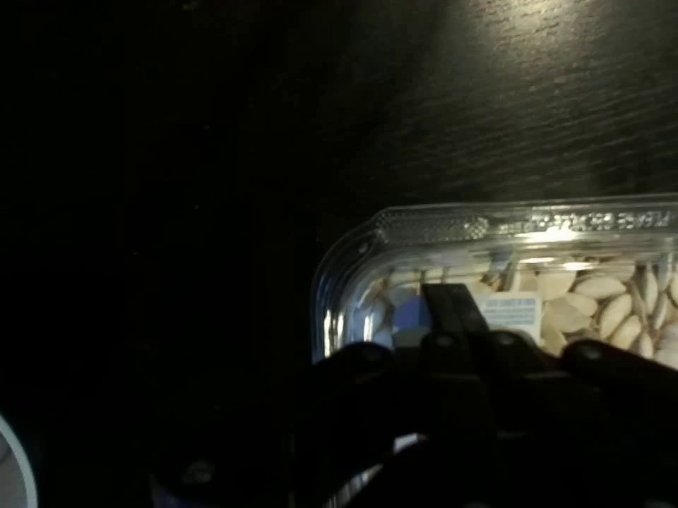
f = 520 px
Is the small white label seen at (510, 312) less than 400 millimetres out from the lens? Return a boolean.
true

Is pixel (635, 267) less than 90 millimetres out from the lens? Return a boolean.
false

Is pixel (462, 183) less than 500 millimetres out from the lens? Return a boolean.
true

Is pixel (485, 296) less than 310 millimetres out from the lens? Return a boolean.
true

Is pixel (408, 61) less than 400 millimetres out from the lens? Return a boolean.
true

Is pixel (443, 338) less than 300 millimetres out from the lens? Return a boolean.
true

